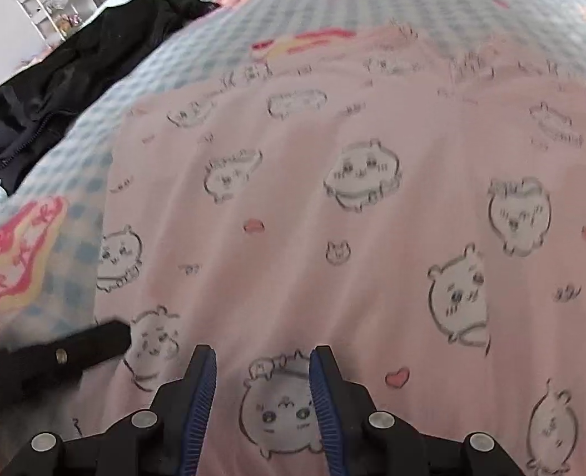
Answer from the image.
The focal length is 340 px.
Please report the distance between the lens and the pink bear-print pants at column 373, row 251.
roughly 14.2 centimeters
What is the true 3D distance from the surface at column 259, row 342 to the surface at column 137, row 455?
roughly 7.4 centimeters
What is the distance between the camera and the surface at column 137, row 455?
roughly 5.7 centimeters
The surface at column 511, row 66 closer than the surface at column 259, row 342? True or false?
false
